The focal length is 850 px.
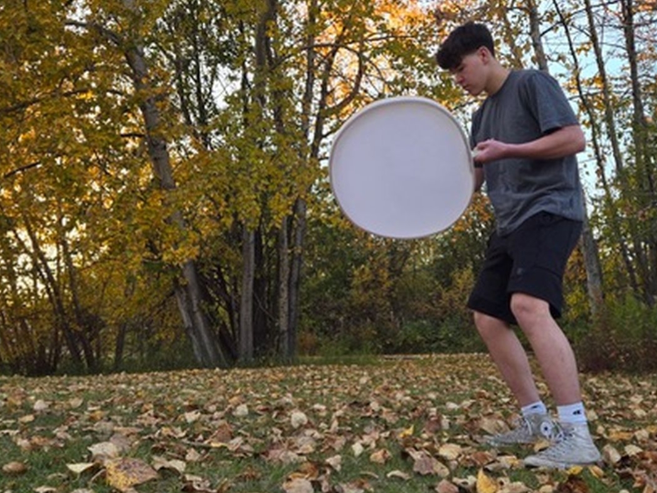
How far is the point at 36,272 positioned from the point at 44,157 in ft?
10.4

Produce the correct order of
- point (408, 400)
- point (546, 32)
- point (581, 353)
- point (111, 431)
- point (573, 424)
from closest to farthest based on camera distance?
point (573, 424), point (111, 431), point (408, 400), point (581, 353), point (546, 32)

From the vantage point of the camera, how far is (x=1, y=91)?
1122 centimetres

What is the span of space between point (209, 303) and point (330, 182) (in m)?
10.8

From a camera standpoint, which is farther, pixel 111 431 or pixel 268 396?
pixel 268 396

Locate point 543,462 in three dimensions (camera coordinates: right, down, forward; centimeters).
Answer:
(71, 71, 276)

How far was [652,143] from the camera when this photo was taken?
9522mm

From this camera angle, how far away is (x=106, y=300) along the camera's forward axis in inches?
561

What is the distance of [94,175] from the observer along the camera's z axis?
40.3 feet

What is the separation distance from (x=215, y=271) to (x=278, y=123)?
298 centimetres

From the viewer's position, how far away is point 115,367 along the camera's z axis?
46.1 ft

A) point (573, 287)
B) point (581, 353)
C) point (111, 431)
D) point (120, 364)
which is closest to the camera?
point (111, 431)

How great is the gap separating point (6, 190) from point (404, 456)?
10.8 metres

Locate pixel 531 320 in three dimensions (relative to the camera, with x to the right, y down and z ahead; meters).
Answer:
(0.72, 0.26, 2.96)

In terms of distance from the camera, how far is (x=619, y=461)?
2866 millimetres

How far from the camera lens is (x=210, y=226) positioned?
11.8 m

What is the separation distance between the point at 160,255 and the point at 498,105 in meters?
10.1

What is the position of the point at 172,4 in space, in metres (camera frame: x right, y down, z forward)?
(-2.46, -3.83, 13.55)

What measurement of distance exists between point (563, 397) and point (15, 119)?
10.3m

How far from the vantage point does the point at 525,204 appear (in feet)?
10.0

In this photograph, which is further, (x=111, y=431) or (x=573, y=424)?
(x=111, y=431)

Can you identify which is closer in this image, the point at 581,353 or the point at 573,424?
the point at 573,424

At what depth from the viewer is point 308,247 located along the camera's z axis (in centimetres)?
2196
